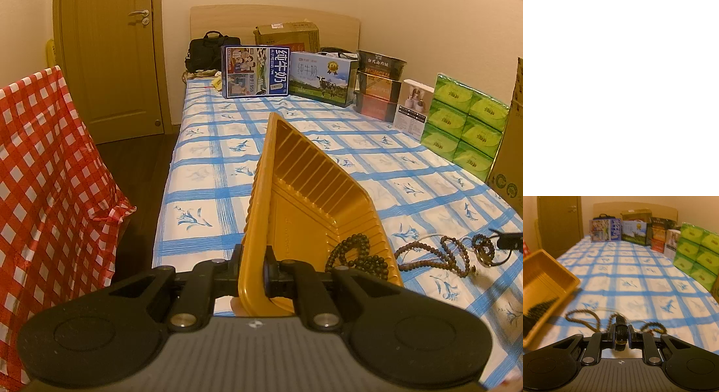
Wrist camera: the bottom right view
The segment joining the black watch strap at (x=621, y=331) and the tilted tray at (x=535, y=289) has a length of 0.345 metres.
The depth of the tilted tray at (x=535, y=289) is 0.300 metres.
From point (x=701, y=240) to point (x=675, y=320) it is 0.388 metres.
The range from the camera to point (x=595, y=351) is 0.063 metres.
